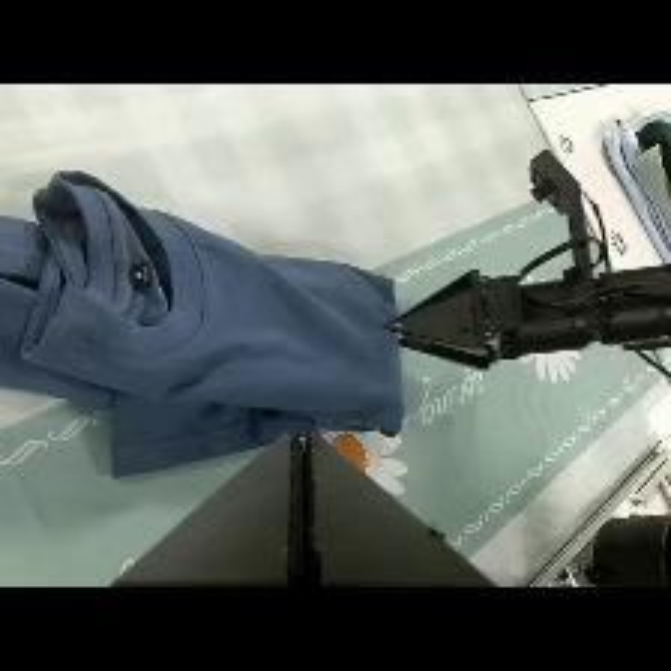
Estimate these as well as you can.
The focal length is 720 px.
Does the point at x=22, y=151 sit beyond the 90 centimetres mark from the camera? no
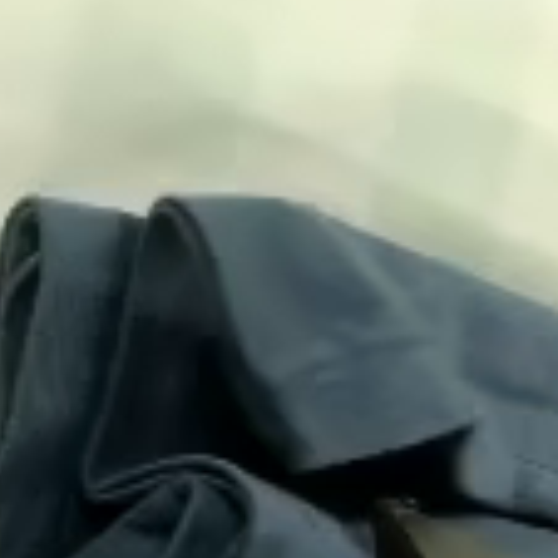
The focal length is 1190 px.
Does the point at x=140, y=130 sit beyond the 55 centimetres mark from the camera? no
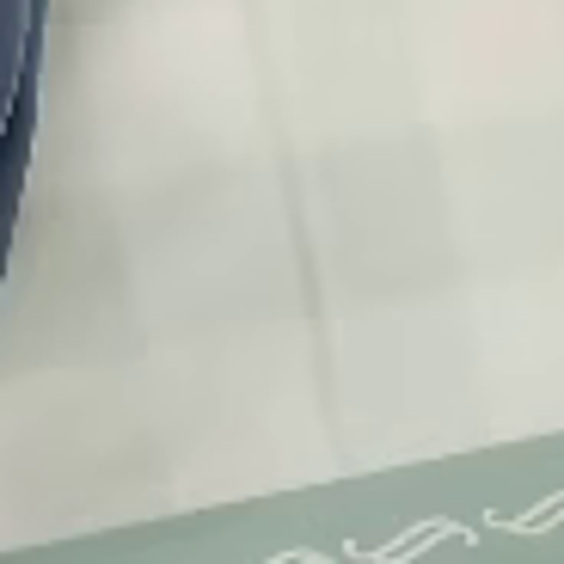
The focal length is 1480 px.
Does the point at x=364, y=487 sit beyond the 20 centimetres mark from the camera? yes
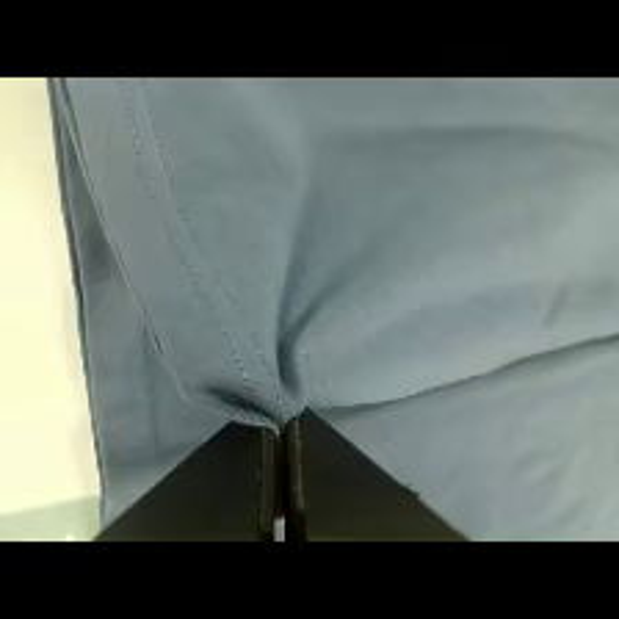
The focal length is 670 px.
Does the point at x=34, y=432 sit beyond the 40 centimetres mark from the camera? no
